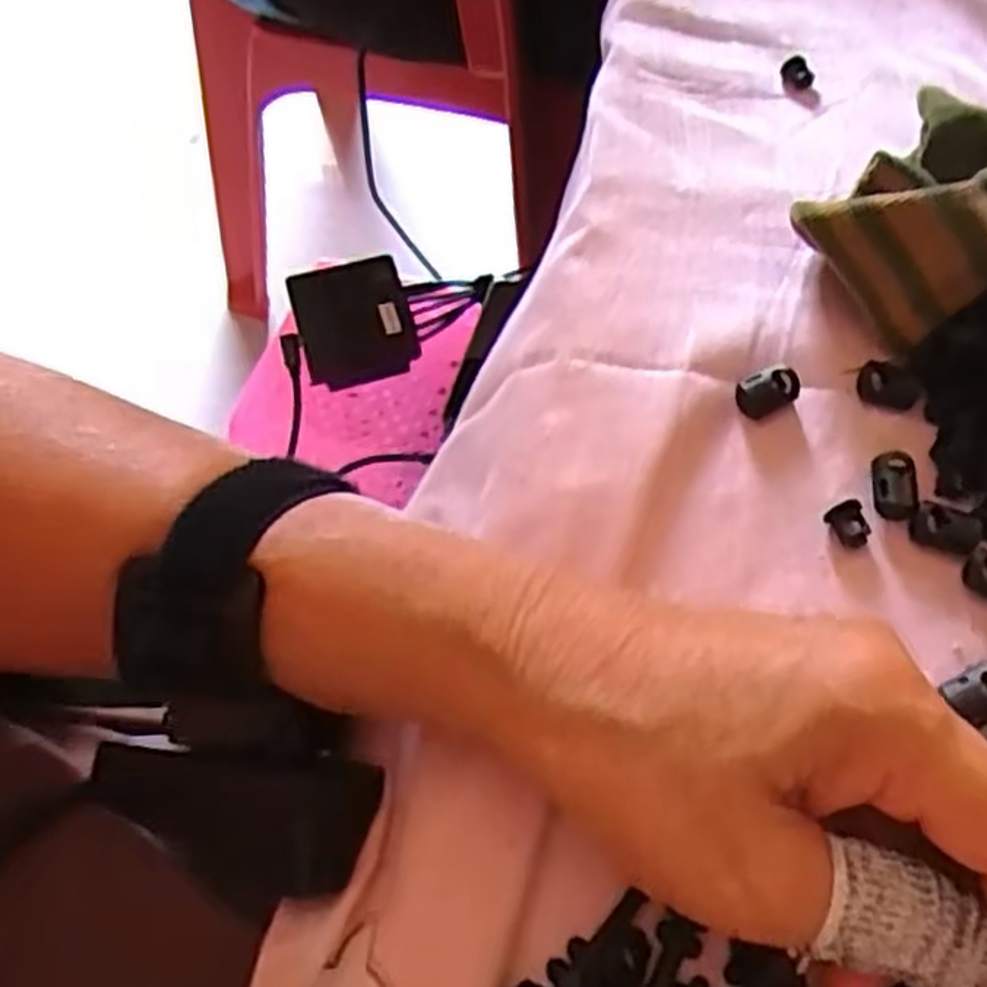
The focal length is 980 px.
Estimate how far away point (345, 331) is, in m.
0.68
